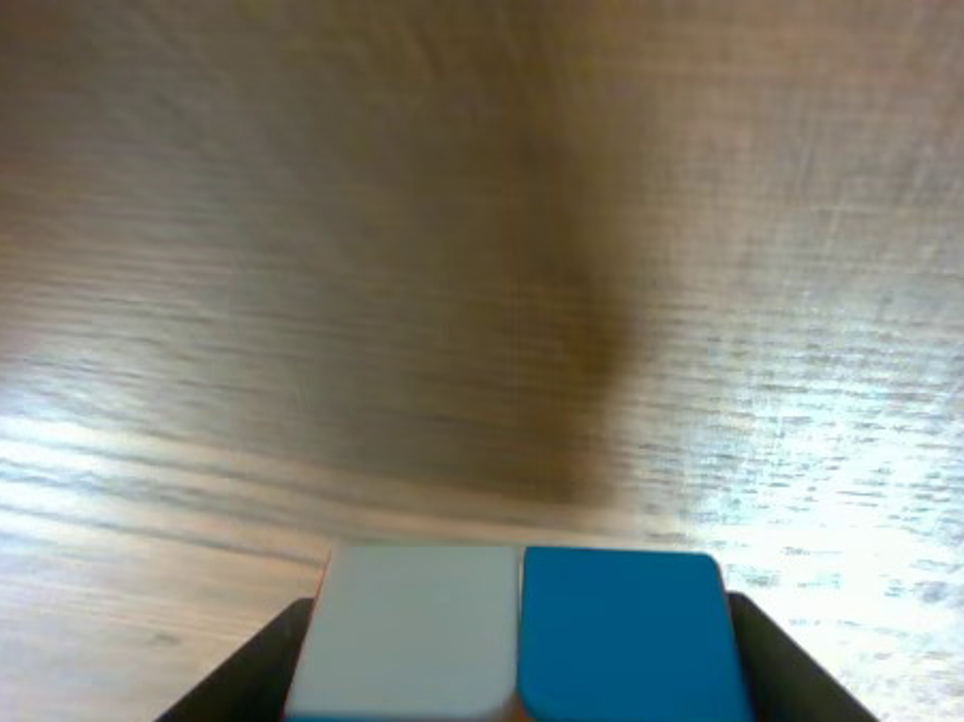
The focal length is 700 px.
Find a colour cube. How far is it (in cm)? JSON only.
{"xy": [482, 648], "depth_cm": 7.6}
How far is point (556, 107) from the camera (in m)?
0.102
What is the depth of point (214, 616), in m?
0.168
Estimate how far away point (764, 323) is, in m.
0.112
